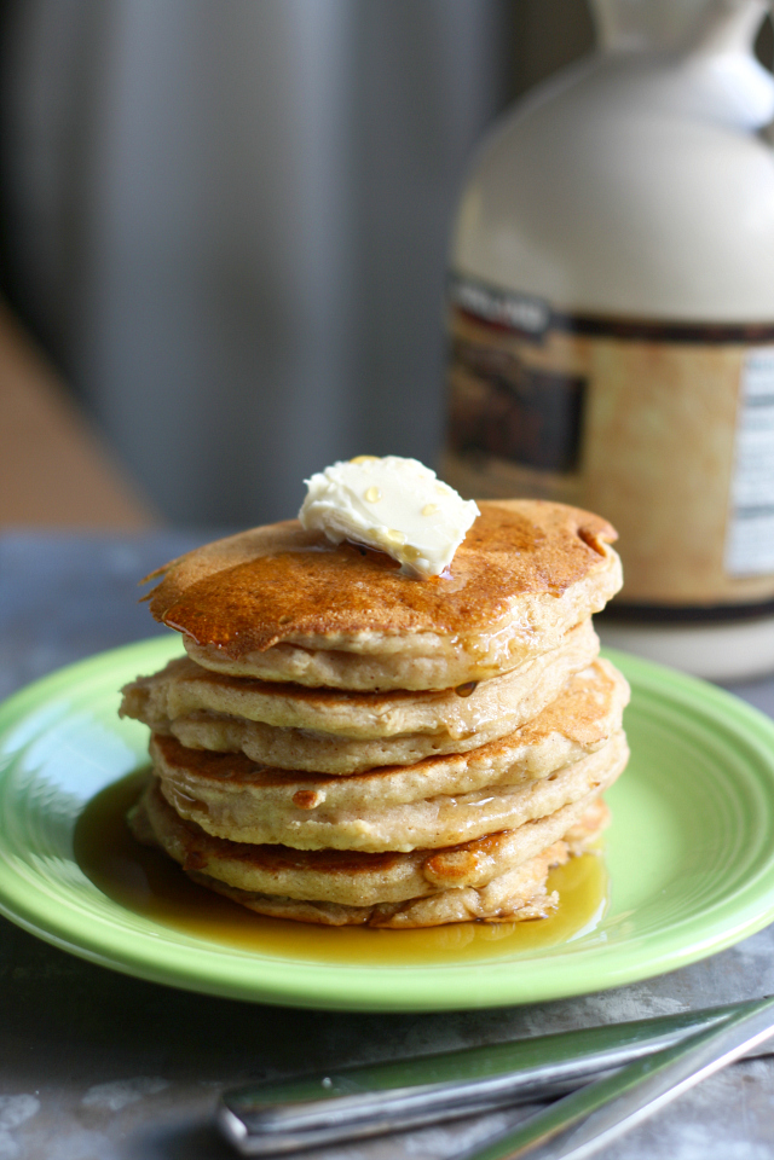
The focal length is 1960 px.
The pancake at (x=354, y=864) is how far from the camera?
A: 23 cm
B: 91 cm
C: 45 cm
C: 45 cm
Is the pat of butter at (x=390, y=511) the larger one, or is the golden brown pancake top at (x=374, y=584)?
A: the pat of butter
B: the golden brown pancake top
B: the golden brown pancake top
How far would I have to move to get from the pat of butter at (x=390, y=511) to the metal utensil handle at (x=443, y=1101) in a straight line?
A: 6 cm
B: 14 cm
B: 14 cm
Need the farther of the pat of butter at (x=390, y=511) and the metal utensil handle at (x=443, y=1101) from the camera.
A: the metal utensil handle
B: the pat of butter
B: the pat of butter
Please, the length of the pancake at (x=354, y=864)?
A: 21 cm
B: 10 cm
B: 10 cm
